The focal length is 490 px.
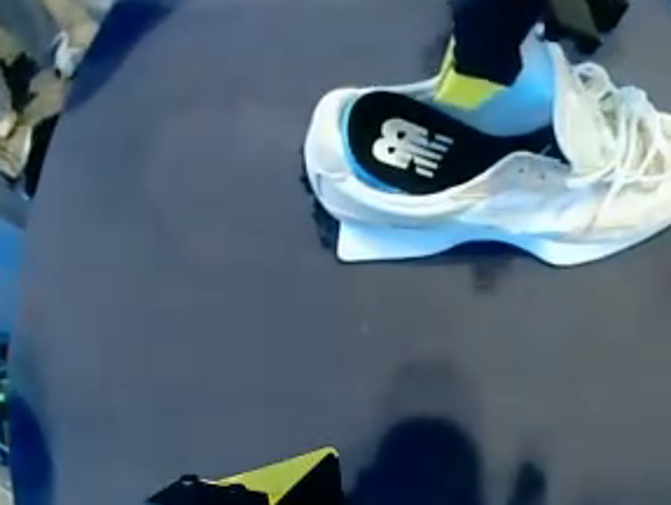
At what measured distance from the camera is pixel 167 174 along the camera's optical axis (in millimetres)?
412

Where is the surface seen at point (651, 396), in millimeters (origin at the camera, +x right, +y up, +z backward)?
(216, -104, -283)

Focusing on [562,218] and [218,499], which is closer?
[218,499]

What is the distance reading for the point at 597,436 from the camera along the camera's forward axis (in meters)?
0.285

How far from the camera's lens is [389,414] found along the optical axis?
320 millimetres

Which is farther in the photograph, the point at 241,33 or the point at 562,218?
the point at 241,33

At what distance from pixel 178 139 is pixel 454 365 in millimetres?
302

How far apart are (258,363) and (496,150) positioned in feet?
0.713

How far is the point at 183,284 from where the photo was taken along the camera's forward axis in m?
0.378

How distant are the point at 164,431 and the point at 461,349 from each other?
236 mm

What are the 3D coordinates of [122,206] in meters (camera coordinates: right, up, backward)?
(-0.195, 0.041, -0.413)

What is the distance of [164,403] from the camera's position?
1.166ft

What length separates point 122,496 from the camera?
0.343 m

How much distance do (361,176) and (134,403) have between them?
0.254 meters

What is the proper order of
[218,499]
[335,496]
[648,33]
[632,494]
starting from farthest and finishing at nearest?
[648,33]
[632,494]
[335,496]
[218,499]

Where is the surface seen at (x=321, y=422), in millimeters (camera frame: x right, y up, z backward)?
(-15, -114, -328)

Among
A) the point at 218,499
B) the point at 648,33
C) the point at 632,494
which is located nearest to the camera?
the point at 218,499

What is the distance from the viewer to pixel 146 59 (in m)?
0.463

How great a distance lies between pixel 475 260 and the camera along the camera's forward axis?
33.8 centimetres

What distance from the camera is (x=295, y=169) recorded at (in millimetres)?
387

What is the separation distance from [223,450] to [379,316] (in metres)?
0.153

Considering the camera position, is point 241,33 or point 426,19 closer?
point 426,19

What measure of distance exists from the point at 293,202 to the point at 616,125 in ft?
0.775
